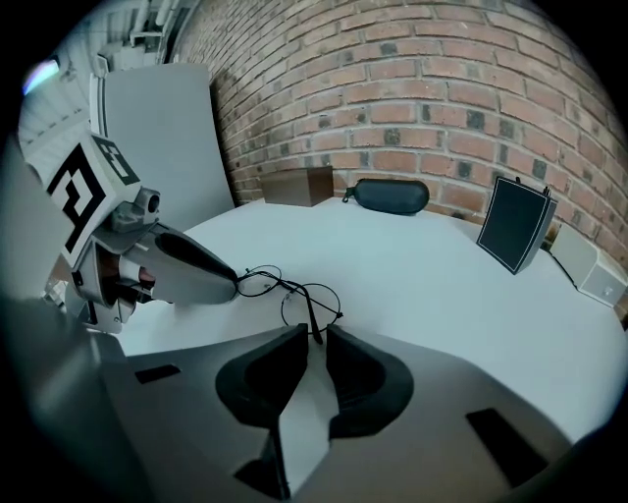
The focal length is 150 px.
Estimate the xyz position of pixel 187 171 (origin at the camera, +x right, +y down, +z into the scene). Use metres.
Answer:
(-0.572, -0.356, 0.482)

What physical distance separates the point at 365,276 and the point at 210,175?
0.803 metres

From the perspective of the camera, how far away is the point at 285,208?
0.397 metres

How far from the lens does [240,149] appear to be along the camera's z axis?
583 millimetres

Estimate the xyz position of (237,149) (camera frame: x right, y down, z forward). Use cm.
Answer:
(-39.0, -50.2, 59.1)

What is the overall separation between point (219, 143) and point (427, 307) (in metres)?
1.091

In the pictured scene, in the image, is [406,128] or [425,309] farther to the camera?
[406,128]

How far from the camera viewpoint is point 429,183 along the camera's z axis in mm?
287

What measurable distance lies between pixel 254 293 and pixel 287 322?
0.195 ft

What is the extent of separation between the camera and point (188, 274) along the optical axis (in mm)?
98

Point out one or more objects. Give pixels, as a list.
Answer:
- glasses [294, 295]

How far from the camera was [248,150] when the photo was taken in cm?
55.9

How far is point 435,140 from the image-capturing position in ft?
0.753

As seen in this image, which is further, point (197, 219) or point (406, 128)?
point (197, 219)

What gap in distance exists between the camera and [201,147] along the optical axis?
0.490 metres

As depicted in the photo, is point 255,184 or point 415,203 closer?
point 415,203

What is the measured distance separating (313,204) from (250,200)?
0.529 m

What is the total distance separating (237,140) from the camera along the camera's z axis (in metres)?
0.561
